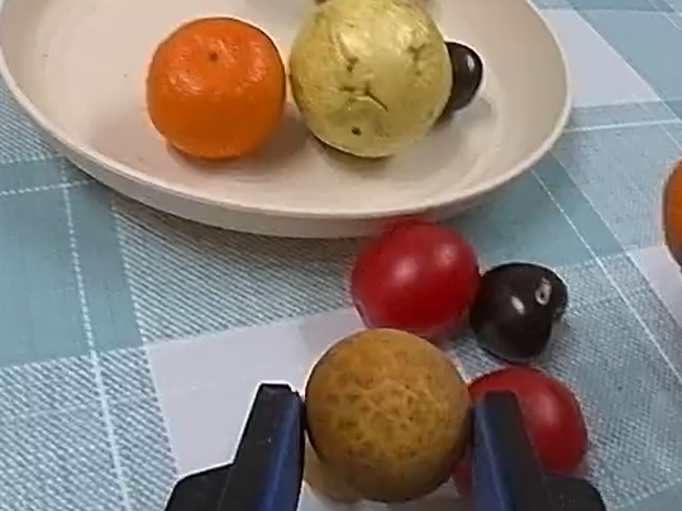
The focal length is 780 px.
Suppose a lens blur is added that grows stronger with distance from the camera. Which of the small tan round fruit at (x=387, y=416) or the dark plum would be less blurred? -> the small tan round fruit
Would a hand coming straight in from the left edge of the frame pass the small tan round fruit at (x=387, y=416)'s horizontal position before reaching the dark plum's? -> yes
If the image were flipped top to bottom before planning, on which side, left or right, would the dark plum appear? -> right
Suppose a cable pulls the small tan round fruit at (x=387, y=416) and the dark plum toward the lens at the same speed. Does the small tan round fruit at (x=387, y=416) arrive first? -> yes
